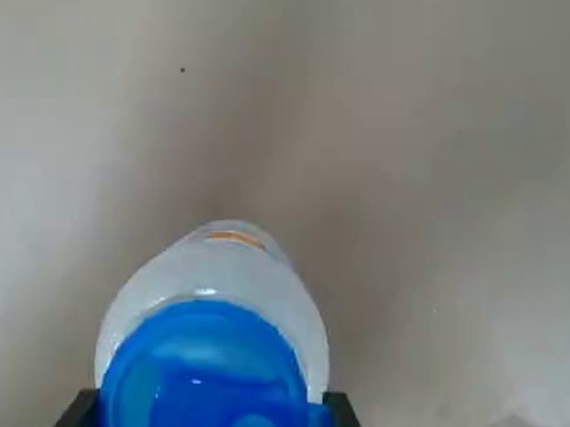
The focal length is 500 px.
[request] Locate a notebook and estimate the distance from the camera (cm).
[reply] not in the image
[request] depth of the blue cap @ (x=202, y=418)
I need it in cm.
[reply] 13.1 cm
